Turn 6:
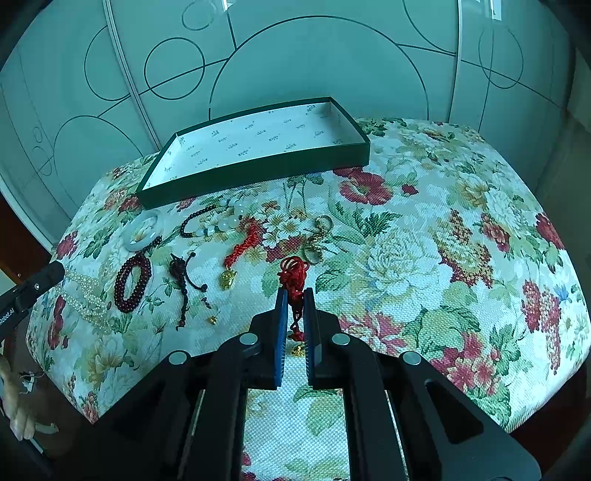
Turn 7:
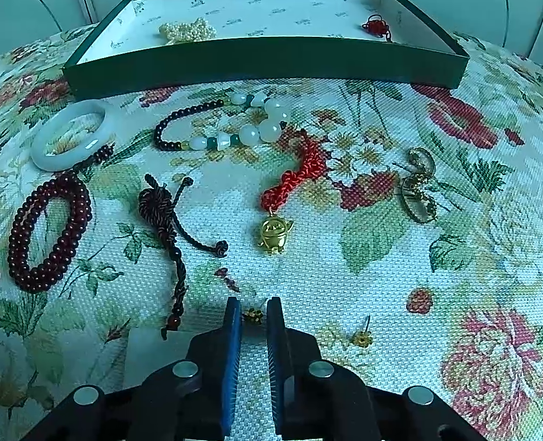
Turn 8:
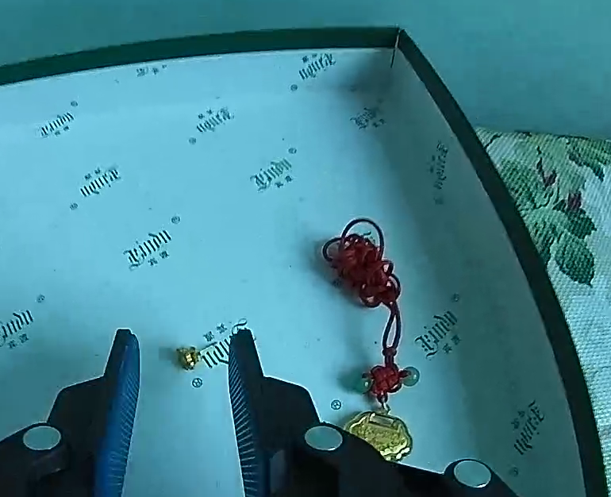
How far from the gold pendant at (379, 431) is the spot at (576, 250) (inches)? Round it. 5in
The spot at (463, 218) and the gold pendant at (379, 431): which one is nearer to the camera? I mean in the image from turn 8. the gold pendant at (379, 431)
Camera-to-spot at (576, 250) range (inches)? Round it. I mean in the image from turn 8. 8in
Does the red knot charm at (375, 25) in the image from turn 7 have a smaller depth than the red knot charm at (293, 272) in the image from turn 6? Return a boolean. false
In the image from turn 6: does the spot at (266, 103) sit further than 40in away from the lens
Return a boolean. false
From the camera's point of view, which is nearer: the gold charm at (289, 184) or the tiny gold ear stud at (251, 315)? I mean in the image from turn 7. the tiny gold ear stud
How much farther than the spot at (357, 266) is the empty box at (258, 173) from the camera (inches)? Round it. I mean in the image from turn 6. 3in
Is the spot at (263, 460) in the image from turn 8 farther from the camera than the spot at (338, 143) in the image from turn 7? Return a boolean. false
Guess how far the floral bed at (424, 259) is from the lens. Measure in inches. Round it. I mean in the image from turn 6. 7in
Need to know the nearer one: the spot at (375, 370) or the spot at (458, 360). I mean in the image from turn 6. the spot at (375, 370)
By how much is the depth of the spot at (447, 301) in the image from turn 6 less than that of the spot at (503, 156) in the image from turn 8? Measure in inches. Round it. 3in
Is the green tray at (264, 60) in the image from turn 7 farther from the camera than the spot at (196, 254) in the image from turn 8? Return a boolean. true
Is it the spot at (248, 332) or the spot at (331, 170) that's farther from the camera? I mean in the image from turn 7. the spot at (331, 170)
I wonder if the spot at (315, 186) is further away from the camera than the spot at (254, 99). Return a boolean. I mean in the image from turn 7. false
